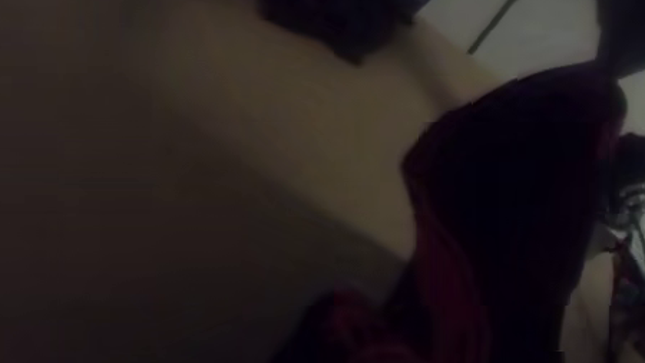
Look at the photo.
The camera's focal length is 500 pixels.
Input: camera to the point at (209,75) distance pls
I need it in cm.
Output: 43 centimetres.
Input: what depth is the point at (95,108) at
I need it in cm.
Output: 35 centimetres.
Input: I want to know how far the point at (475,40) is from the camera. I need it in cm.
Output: 140 centimetres.
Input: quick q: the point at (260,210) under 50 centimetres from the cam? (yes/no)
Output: Yes.
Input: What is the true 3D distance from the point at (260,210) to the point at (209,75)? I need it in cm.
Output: 15 centimetres.
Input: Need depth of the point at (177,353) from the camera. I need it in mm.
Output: 258 millimetres.
